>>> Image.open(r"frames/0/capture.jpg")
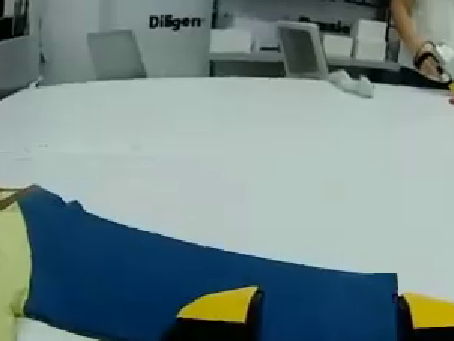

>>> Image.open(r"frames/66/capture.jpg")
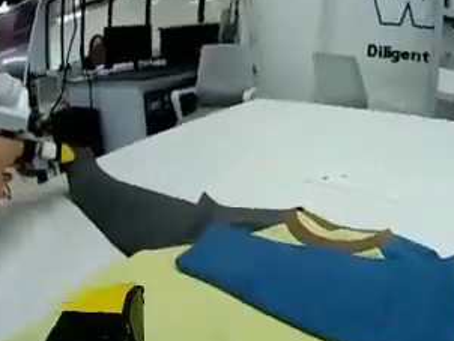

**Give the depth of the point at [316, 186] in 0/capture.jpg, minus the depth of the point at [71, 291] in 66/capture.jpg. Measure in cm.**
8.2 cm

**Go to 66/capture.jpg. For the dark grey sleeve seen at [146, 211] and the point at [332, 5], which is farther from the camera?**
The point at [332, 5]

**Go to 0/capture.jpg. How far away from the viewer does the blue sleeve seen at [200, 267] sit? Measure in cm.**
26.6 cm

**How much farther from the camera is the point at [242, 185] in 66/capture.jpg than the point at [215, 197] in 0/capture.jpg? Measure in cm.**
13.3 cm

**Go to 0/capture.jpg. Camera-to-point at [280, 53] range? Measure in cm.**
192.0 cm

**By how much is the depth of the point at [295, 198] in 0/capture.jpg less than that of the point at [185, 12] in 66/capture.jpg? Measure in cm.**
324.1 cm

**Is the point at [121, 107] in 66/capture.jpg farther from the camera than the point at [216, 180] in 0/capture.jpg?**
Yes

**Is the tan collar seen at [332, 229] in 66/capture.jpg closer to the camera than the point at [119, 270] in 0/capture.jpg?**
No

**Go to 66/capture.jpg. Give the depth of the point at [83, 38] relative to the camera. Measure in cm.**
469.2 cm

